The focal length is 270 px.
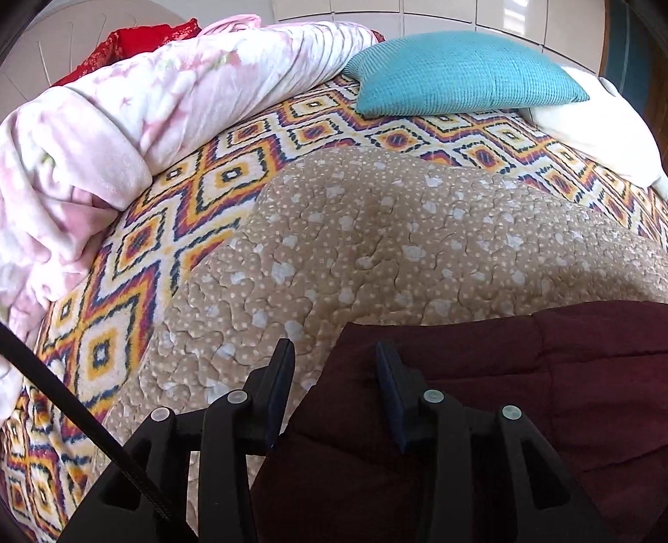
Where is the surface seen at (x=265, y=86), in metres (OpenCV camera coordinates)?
(-0.120, -0.322, 0.372)

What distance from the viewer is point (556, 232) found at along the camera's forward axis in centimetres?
19.3

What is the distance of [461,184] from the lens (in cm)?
23.8

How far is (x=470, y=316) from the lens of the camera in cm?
15.7

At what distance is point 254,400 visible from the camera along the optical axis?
0.079 metres

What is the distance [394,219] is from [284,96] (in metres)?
0.406

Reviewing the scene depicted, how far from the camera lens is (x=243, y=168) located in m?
0.308

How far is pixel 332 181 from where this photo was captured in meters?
0.253

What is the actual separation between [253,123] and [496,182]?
0.398m

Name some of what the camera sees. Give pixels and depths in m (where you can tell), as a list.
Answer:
- rolled pink blanket (101, 153)
- tan quilt (403, 239): 0.201 m
- teal pillow (459, 76): 0.280 m
- large dark maroon quilted garment (532, 399)

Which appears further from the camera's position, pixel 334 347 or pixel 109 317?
pixel 109 317

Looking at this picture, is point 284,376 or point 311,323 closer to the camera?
point 284,376

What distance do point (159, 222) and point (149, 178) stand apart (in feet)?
0.337

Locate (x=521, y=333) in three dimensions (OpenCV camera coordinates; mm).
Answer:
(121, 39, 138)

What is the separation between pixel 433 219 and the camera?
0.693 ft

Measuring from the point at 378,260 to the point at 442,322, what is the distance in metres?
0.064

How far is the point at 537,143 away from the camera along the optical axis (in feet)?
1.055

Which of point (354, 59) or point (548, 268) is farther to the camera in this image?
point (354, 59)
